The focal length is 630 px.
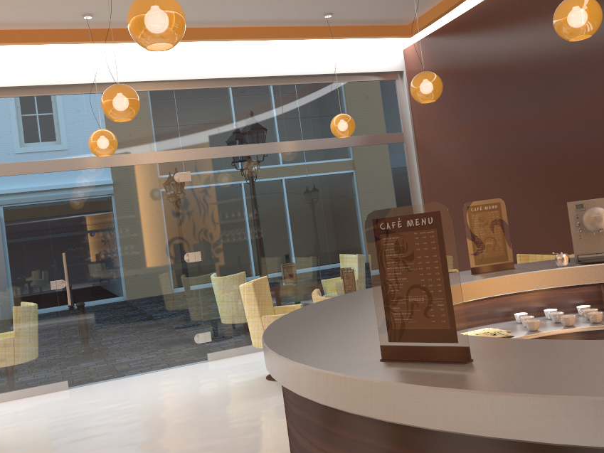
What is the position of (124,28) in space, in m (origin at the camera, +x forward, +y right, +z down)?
(7.06, -2.02, -2.25)

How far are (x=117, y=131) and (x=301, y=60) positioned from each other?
2.60 meters

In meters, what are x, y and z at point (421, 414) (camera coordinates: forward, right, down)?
(1.47, 0.27, 0.43)

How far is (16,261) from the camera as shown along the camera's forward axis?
23.0ft

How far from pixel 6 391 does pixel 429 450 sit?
6.59 meters

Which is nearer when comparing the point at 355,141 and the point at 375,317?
the point at 375,317

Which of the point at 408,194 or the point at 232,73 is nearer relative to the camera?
the point at 232,73

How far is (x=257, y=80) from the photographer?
8.18 meters

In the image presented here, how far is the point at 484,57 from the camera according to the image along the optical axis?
24.1ft

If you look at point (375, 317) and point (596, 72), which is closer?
point (375, 317)

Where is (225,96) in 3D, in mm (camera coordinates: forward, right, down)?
(8019, -985, -1670)

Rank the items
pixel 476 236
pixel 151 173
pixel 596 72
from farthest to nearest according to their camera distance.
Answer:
pixel 151 173 → pixel 596 72 → pixel 476 236

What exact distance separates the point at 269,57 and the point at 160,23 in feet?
17.3

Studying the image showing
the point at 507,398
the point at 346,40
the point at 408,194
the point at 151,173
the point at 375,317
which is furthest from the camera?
the point at 408,194

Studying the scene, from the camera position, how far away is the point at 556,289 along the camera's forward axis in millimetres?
3486

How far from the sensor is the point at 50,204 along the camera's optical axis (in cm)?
717

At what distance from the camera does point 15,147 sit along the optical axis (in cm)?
706

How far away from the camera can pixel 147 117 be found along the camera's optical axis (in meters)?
7.63

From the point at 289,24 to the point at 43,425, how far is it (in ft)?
17.2

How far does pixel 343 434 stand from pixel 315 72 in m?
7.14

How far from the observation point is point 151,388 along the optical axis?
6.69 meters

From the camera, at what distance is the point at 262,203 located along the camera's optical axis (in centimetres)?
813

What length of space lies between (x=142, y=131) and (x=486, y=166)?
4.16 metres
